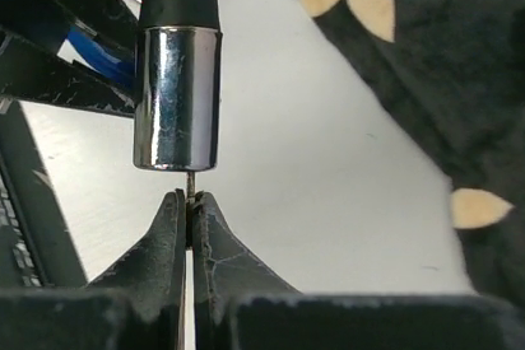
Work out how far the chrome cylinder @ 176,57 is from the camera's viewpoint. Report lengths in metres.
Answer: About 0.132 metres from the camera.
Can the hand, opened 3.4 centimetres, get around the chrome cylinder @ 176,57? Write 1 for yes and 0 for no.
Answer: 1
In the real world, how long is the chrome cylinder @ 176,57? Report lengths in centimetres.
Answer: Around 3.8 centimetres long.
